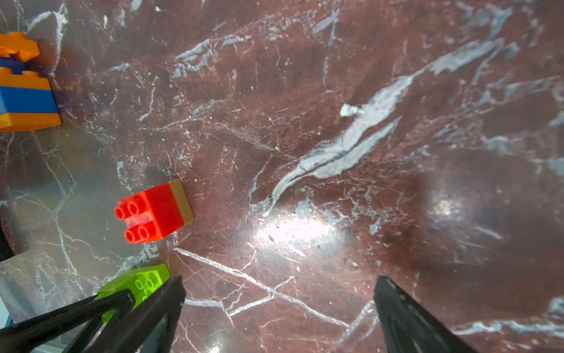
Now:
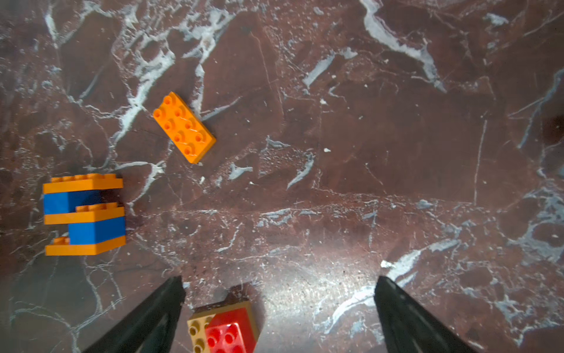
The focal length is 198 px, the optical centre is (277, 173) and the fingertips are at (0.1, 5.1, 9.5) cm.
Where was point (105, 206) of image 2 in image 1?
[21, 73]
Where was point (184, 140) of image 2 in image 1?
out of view
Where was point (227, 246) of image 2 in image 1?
[147, 112]
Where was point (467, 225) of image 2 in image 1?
out of view
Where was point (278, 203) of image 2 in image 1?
[193, 35]
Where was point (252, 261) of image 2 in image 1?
[175, 128]
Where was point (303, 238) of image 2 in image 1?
[230, 85]
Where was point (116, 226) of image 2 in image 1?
[43, 100]
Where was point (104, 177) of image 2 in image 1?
[10, 35]
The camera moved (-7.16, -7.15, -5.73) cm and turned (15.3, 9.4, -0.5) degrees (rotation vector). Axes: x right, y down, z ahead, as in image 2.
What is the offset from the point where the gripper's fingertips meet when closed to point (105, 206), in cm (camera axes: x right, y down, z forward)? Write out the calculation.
Same point in image 1: (21, 73)
Lens distortion: small
With the camera's turn undone = (21, 73) rotated by (-15.3, -9.4, 0.5) degrees = (-49, 113)
Disparity in x = -49 - 105 = -154 px
Pixels from centre = -49 - 277 = -326 px
Depth = (focal length × move right - pixels from centre × move ahead) / disparity = (198 × (-7.16) - (-326) × (-5.73)) / (-154) = (-1417.68 - 1867.98) / (-154) = -3285.66 / (-154) = 21.3 cm
Right of the camera ≈ -18.5 cm
Down from the camera ≈ 3.3 cm
From the fingertips = (right, down, depth) - fingertips = (-18.5, 3.3, 21.3) - (0.1, 5.1, 9.5) = (-18.6, -1.8, 11.8) cm
Between the fingers? no
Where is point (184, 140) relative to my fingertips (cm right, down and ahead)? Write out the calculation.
Same point in image 1: out of view, so can't triangulate
Estimated depth ≈ 19.3 cm
Right of the camera ≈ -9.1 cm
Down from the camera ≈ -3.0 cm
From the fingertips = (right, down, depth) - fingertips = (-9.1, -3.0, 19.3) - (0.1, 5.1, 9.5) = (-9.2, -8.1, 9.8) cm
Between the fingers? no
